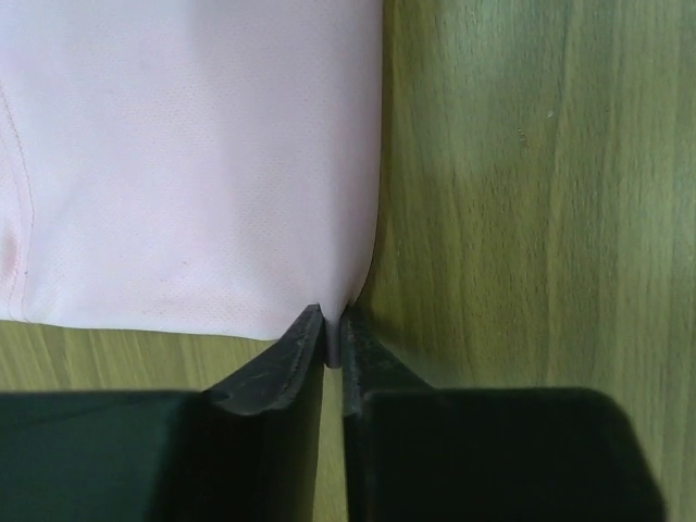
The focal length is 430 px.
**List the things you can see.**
pale pink fabric, wood-grain surface, dark gripper fingers

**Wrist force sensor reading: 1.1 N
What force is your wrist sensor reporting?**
My wrist force sensor is reporting 1.1 N.

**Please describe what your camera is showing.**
A dark two-fingered gripper is pinching the corner of a pale pink piece of fabric lying on a wood-grain surface.

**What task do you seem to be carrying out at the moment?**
I seem to be handling or folding a piece of fabric by gripping its corner.

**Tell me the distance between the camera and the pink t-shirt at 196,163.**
0.151 metres.

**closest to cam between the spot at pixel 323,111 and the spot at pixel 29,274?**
The spot at pixel 323,111.

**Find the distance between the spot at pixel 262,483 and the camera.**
0.059 metres.

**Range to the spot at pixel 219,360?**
0.179 metres.

